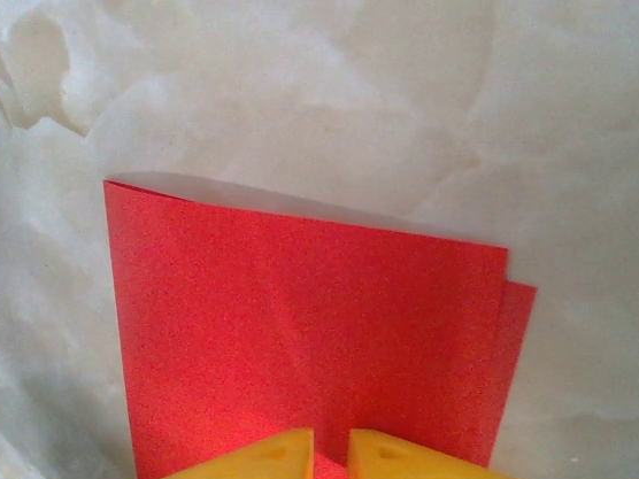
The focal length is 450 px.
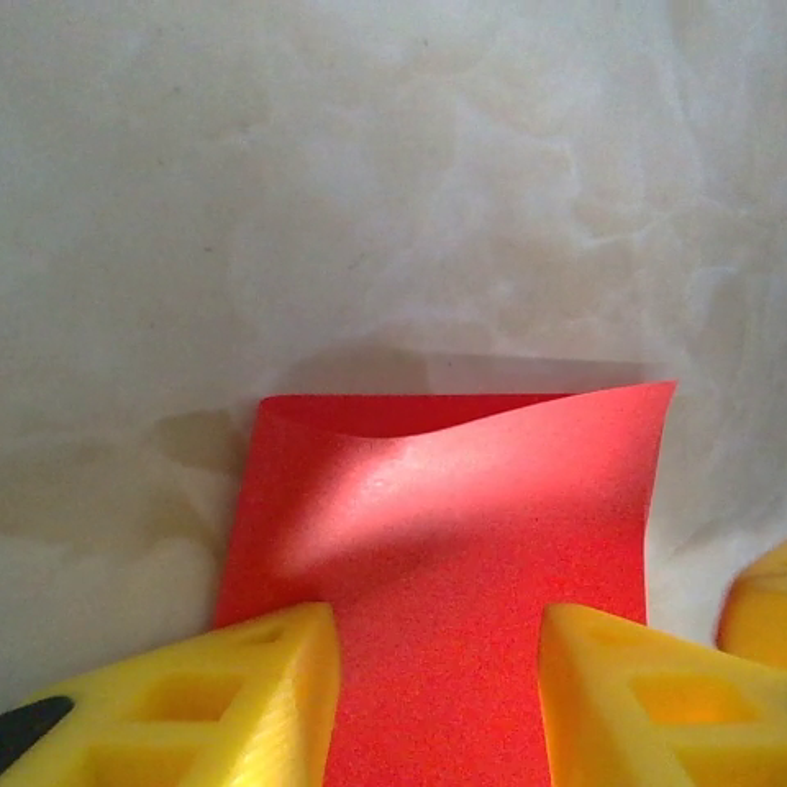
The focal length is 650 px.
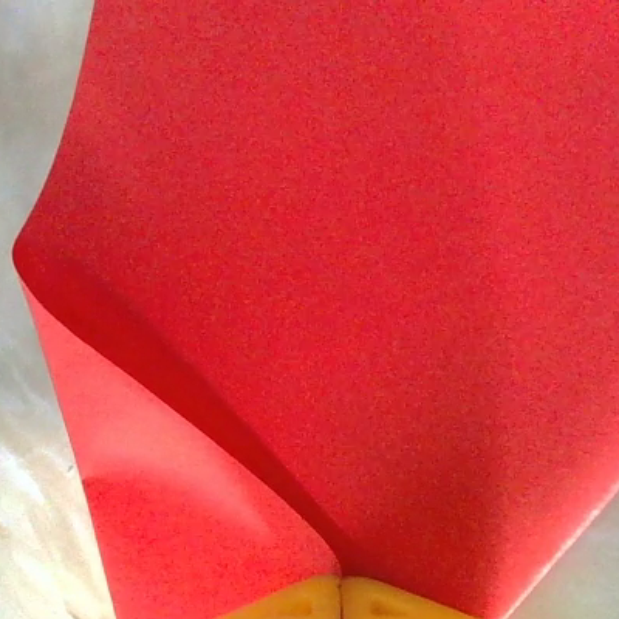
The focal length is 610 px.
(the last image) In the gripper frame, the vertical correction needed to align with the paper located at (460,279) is 0.052 meters up.
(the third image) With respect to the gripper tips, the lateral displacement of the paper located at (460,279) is 0.014 meters right.
